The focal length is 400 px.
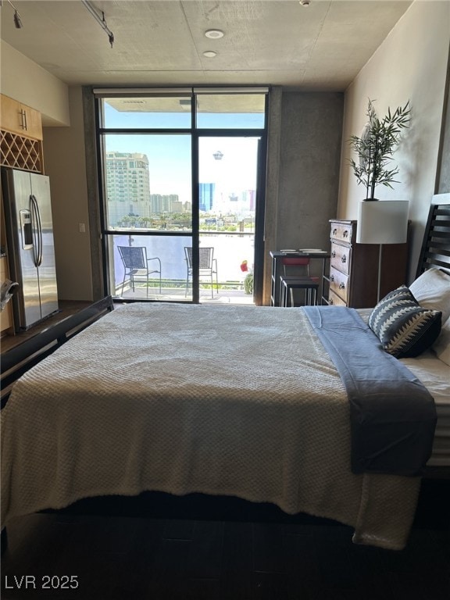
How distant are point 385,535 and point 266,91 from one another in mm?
5047

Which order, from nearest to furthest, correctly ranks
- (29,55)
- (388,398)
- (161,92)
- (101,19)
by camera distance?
(388,398) < (101,19) < (29,55) < (161,92)

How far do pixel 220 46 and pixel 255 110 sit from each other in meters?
1.45

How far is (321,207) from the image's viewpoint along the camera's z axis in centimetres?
547

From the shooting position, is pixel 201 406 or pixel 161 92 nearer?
pixel 201 406

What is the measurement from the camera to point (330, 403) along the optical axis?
141 centimetres

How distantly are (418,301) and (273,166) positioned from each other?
356 cm

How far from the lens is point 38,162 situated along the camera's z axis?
4762 millimetres

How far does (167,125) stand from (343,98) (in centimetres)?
235

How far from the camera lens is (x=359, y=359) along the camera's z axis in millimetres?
1751

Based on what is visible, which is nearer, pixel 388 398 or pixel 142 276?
pixel 388 398

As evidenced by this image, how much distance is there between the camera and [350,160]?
15.5ft

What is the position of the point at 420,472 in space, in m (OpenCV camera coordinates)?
(0.67, 0.59, 1.36)

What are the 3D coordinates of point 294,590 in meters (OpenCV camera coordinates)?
(0.25, 1.06, 1.44)

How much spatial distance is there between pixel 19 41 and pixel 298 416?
4413mm

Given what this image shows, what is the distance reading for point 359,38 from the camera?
3660 mm

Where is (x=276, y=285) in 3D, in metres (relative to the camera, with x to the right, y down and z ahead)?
(0.64, -0.18, 4.95)

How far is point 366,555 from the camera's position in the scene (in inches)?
62.7

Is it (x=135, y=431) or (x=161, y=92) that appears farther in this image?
(x=161, y=92)

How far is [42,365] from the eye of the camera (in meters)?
1.69

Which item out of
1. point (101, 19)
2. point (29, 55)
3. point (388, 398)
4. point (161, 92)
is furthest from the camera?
point (161, 92)

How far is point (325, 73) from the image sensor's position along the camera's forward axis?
4.56 metres

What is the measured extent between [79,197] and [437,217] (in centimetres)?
455
